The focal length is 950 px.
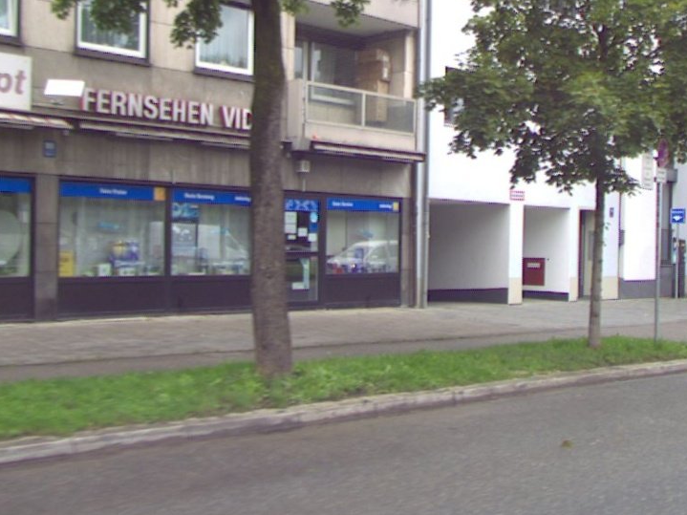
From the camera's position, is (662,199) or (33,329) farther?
(662,199)

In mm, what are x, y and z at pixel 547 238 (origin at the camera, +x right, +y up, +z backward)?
(5442, 494, -25513)

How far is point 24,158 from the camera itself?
14419 millimetres

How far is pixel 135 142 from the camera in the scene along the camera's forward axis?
1570 cm

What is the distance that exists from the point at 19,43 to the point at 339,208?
761cm

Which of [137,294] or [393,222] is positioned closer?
[137,294]

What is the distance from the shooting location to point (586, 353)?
1296cm

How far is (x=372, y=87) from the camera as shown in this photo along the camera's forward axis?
20.5m

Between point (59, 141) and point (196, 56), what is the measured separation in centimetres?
306

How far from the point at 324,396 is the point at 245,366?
51.5 inches

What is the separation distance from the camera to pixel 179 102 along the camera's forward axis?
1626 centimetres

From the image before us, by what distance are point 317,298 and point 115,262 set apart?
451cm

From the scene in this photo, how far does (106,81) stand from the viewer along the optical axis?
50.5ft

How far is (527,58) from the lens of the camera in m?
13.6

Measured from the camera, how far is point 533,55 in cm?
1368

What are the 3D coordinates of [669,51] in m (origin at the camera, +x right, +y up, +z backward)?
(4.75, 2.90, -14.03)

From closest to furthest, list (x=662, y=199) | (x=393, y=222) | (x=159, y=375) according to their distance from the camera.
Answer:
(x=159, y=375) < (x=393, y=222) < (x=662, y=199)

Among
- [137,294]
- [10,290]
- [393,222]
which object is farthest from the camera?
[393,222]

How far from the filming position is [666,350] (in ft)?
46.1

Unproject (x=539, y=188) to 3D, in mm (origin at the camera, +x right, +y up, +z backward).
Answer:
(4853, 1633, -23818)

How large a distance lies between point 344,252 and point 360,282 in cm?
68

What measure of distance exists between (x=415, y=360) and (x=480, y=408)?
164 cm

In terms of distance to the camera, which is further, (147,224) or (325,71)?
(325,71)
